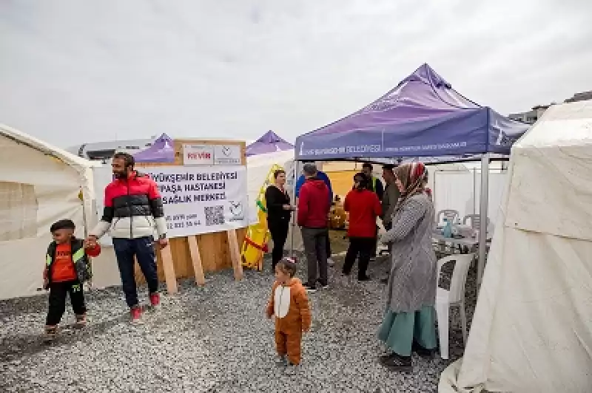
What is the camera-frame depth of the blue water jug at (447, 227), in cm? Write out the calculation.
Edges: (447, 218), (447, 237)
Actual size across the line of sight ≈ 31.2 cm
Size in pixels = 237 − 218 = 19 px
Focal length ≈ 360 px
Depth = focal length × actual size ÷ size in pixels = 360 × 31.2 ÷ 19 = 591.2 cm
